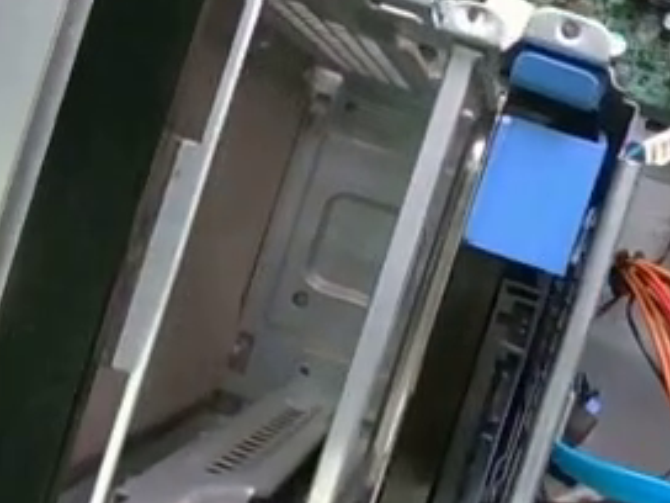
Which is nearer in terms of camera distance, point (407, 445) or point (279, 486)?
point (407, 445)

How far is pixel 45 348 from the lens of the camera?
18.7 cm

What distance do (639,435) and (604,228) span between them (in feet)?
0.53

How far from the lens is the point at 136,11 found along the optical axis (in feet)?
0.60

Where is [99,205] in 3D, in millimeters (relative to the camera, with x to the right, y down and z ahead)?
(-41, -8, 184)

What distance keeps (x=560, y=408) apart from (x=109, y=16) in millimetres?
114

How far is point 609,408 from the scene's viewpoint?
1.081 ft

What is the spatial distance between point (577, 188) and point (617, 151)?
1.6 centimetres

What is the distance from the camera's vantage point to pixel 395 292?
19.4cm

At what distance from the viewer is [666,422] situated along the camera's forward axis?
12.87 inches

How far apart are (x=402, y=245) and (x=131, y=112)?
5.6 cm

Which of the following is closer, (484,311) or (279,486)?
(484,311)

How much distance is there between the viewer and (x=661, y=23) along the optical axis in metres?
0.31

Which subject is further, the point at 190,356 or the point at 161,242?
the point at 190,356

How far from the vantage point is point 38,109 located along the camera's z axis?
377 mm

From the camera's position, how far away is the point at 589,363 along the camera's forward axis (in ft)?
1.08

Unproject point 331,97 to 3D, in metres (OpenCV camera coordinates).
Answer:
(0.000, -0.054, 0.351)

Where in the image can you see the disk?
(454, 415)
